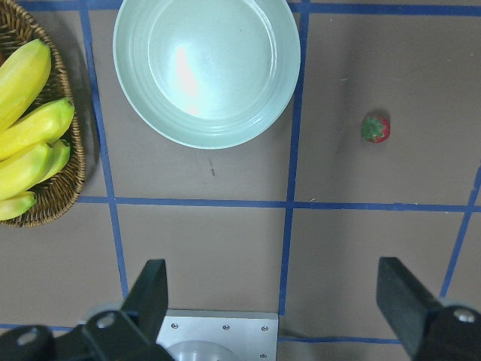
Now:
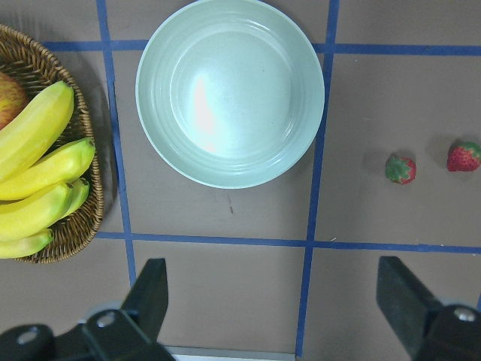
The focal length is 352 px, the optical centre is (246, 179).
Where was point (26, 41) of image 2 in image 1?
out of view
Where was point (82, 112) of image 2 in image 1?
[59, 72]
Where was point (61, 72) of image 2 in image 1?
[37, 31]
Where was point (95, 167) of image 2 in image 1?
[75, 128]
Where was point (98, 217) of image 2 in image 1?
[81, 179]
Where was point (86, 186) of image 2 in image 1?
[67, 148]
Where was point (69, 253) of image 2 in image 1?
[53, 216]
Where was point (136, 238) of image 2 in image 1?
[120, 202]
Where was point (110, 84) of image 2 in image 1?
[87, 45]
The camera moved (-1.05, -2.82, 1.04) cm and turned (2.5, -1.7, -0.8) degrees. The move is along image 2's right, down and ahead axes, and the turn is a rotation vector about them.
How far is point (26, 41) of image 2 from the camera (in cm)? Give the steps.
Same point in image 1: out of view, so can't triangulate
Depth by eye ≈ 34.5 cm
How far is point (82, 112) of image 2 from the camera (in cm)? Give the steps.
Same point in image 1: (59, 72)
Lens distortion: small
Without the rotation = (59, 72) rotated by (-2.5, 1.7, 0.8) degrees = (76, 88)
Shift in y = 88 - 112 = -24 px
Pixels from centre = 88 - 179 = -91 px
Depth = (focal length * move down - pixels from centre * move ahead) / shift = (352 * (-2.82) - (-91) * 1.04) / (-24) = (-992.64 - (-94.64)) / (-24) = -898 / (-24) = 37.4 cm
